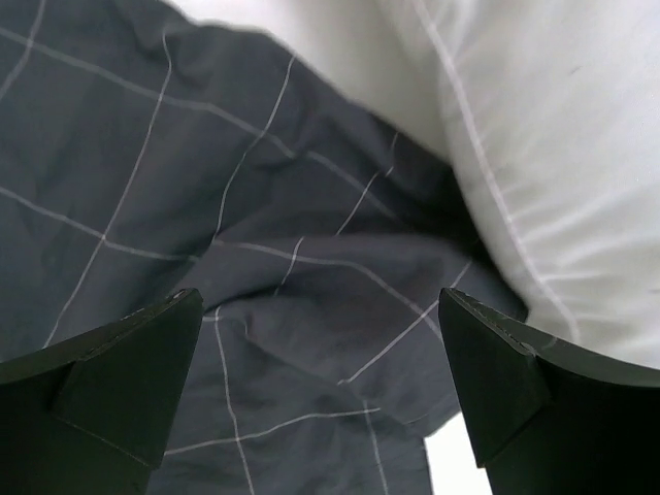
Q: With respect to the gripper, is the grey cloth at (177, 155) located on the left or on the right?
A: Left.
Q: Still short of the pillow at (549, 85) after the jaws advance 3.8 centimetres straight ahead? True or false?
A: True.
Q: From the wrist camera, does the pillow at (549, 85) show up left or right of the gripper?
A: Right.
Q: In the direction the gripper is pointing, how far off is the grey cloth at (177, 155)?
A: 130 millimetres.
